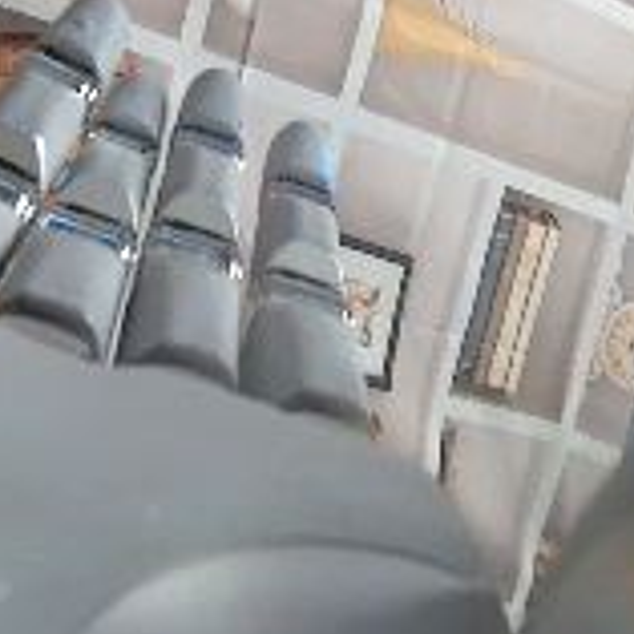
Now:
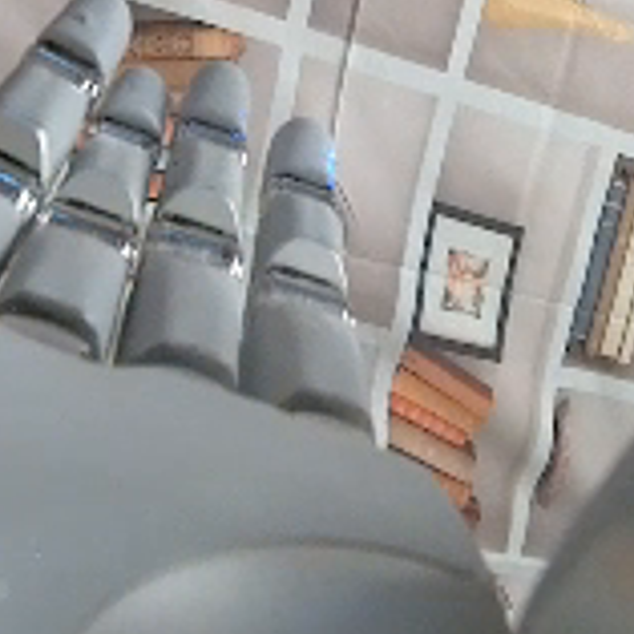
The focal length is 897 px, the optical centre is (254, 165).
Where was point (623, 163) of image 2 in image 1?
[511, 196]
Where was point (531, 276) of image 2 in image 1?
[420, 305]
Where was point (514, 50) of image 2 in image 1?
[408, 80]
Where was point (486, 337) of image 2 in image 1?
[374, 365]
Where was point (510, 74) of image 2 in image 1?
[404, 104]
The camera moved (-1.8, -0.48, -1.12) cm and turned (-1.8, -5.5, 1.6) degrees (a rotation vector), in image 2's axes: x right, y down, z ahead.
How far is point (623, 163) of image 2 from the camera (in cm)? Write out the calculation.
In image 1: (511, 196)
Lens distortion: small
Without the rotation = (511, 196) rotated by (1.8, 5.5, -1.6) degrees = (607, 160)
Parallax in x = 607 - 623 = -16 px
Pixels from centre = 607 - 254 = 353 px
Depth = (focal length * move right - pixels from centre * move ahead) / parallax = (897 * (-1.8) - 353 * (-1.12)) / (-16) = (-1614.6 - (-395.36)) / (-16) = -1219.24 / (-16) = 76.2 cm
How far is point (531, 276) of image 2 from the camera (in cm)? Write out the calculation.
In image 1: (420, 305)
Lens distortion: small, but non-square pixels can throw off triangulation
Estimated depth: about 76.7 cm
